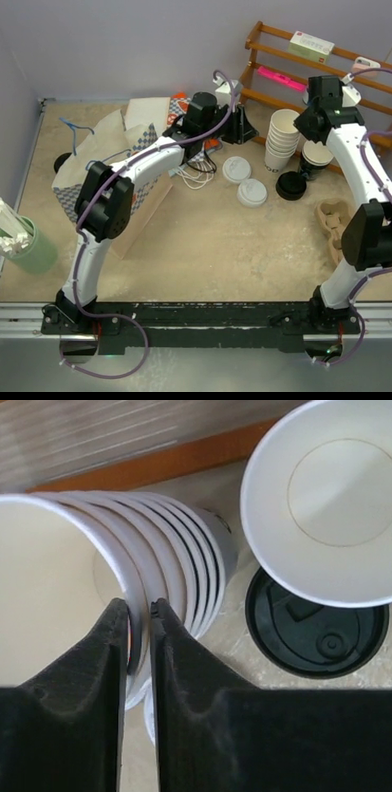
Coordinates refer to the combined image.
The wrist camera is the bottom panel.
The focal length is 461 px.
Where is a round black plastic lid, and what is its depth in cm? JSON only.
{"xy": [321, 632], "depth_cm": 28.5}
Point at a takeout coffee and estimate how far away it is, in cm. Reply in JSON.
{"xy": [358, 495], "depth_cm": 26.0}
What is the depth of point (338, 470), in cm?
26.2
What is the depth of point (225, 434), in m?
0.305
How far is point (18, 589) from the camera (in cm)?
19.8
